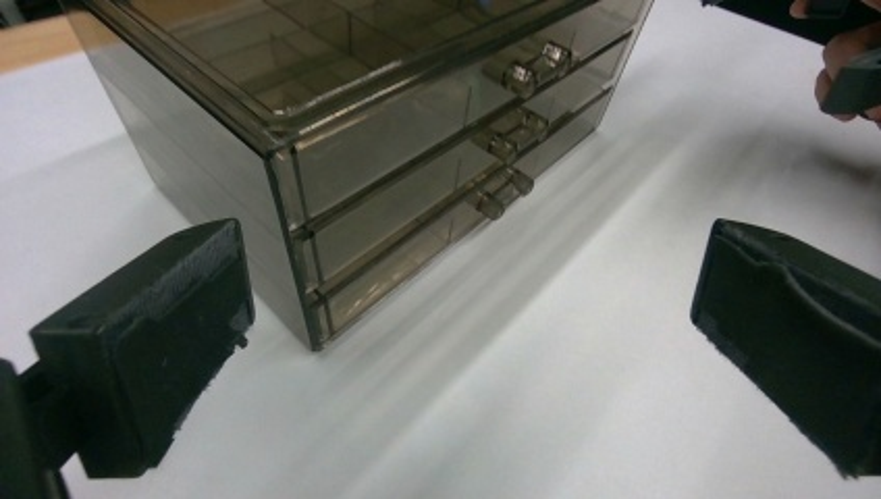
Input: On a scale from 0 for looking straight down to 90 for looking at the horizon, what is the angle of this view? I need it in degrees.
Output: 39
